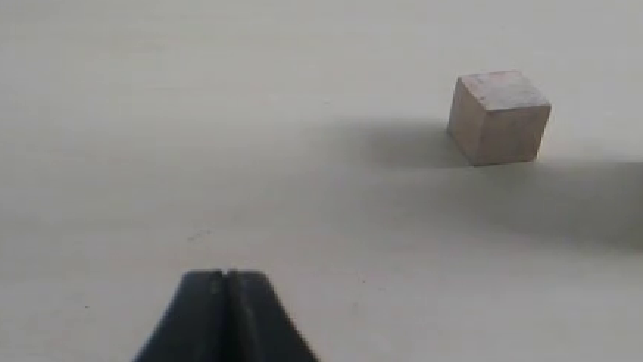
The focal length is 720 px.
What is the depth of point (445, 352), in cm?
32.3
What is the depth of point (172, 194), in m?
0.41
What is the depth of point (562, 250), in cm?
37.3
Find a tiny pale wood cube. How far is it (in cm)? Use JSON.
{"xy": [499, 114], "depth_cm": 40.9}
